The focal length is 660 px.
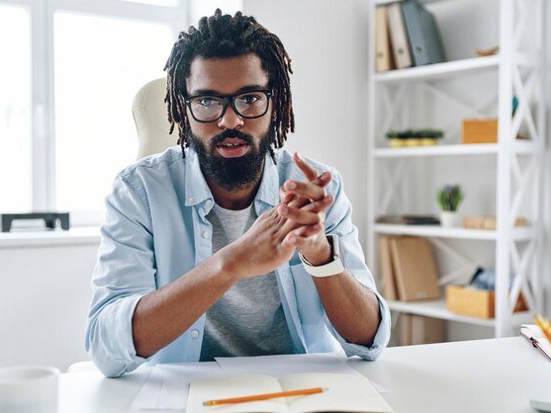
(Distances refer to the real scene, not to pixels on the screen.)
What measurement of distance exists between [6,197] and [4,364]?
0.72 m

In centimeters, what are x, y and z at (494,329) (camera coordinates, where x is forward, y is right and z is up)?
(274, 91, -51)

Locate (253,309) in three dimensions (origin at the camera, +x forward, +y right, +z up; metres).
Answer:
(1.35, -0.04, -0.21)

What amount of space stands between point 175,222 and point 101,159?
64.6 inches

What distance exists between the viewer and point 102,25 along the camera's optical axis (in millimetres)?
2819

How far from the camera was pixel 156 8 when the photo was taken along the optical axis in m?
2.93

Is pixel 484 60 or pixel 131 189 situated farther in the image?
pixel 484 60

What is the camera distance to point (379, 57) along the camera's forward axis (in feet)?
9.61

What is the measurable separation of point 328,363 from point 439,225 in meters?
1.82

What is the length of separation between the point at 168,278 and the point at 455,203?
1715mm

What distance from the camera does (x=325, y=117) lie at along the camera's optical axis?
9.66ft

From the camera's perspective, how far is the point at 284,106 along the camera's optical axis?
1424 millimetres

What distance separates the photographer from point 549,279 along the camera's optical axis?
256 centimetres

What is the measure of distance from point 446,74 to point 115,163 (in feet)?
4.85

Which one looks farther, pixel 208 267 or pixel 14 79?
pixel 14 79

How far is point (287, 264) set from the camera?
52.7 inches

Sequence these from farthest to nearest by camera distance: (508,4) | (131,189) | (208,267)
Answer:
(508,4)
(131,189)
(208,267)

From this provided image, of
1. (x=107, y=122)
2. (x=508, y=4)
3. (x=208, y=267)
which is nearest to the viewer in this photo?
(x=208, y=267)

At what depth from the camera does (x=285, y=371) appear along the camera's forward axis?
103cm

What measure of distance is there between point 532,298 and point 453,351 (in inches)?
60.0

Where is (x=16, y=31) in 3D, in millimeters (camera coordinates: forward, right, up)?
(2630, -1039, 704)

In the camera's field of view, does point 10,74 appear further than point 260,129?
Yes

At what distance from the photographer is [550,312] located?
8.40 ft
